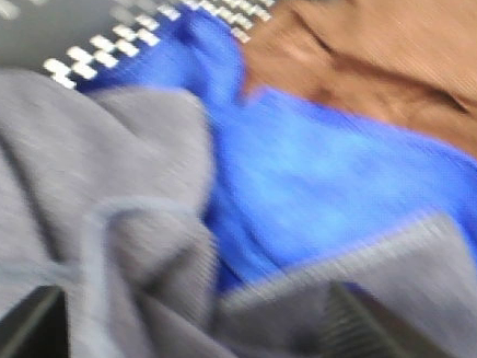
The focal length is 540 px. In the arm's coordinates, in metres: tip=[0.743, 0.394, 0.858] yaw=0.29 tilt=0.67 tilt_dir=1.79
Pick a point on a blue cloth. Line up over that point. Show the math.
Blue cloth: at (339, 184)
Where the gripper would land: (182, 329)
Gap right in the image ≈ 0.063 m
Gap up in the image ≈ 0.057 m
Image right, in the arm's axes = (cos(yaw), sin(yaw)) = (cos(0.29), sin(0.29)) = (0.958, 0.286)
Image up, in the arm's axes = (-sin(yaw), cos(yaw)) = (-0.286, 0.958)
Move = gap right × image right + gap up × image up = 0.063 × (0.958, 0.286) + 0.057 × (-0.286, 0.958) = (0.044, 0.073) m
Goal = tip + move = (0.743, 0.394) + (0.044, 0.073) = (0.787, 0.467) m
Distance to move = √(0.044² + 0.073²) = 0.085 m
Lined up before moving (within 0.02 m)? 0.085 ≥ 0.02, so no
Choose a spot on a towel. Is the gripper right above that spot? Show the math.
Towel: at (64, 194)
Where the gripper would land: (182, 329)
Gap right in the image ≈ -0.039 m
Gap up in the image ≈ 0.043 m
Image right, in the arm's axes = (cos(yaw), sin(yaw)) = (cos(0.29), sin(0.29)) = (0.958, 0.286)
Image up, in the arm's axes = (-sin(yaw), cos(yaw)) = (-0.286, 0.958)
Move = gap right × image right + gap up × image up = -0.039 × (0.958, 0.286) + 0.043 × (-0.286, 0.958) = (-0.050, 0.030) m
Goal = tip + move = (0.743, 0.394) + (-0.050, 0.030) = (0.693, 0.424) m
Distance to move = √((-0.050)² + 0.030²) = 0.058 m
Lined up (within 0.02 m)? 0.058 ≥ 0.02, so no
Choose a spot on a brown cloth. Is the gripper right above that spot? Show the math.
Brown cloth: at (416, 41)
Where the gripper would land: (182, 329)
Gap right in the image ≈ 0.092 m
Gap up in the image ≈ 0.112 m
Image right, in the arm's axes = (cos(yaw), sin(yaw)) = (cos(0.29), sin(0.29)) = (0.958, 0.286)
Image up, in the arm's axes = (-sin(yaw), cos(yaw)) = (-0.286, 0.958)
Move = gap right × image right + gap up × image up = 0.092 × (0.958, 0.286) + 0.112 × (-0.286, 0.958) = (0.056, 0.134) m
Goal = tip + move = (0.743, 0.394) + (0.056, 0.134) = (0.799, 0.528) m
Distance to move = √(0.056² + 0.134²) = 0.145 m
Lined up (within 0.02 m)? 0.145 ≥ 0.02, so no
